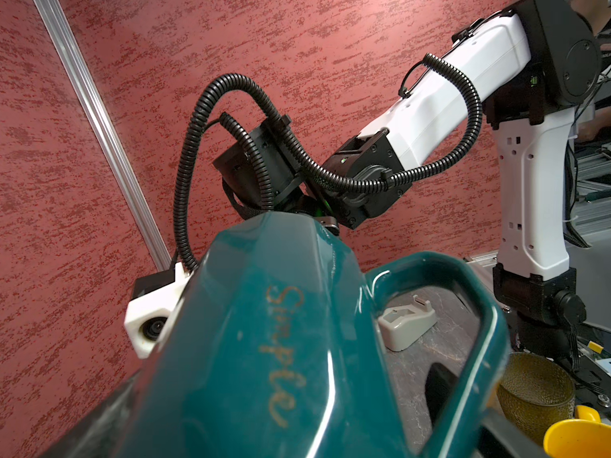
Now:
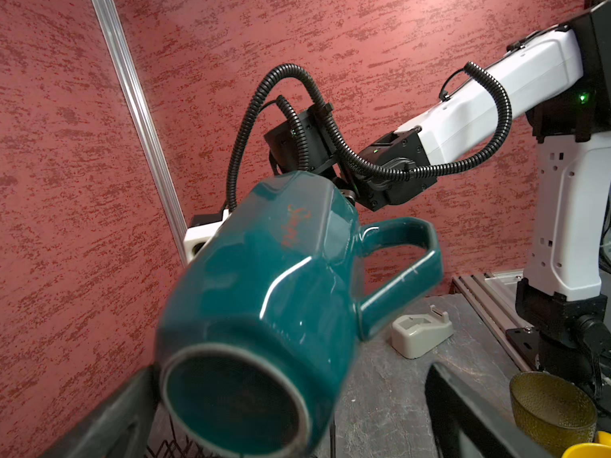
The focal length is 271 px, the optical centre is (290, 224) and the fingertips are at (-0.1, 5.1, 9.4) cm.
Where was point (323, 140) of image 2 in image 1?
[285, 158]
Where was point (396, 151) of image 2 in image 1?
[367, 158]
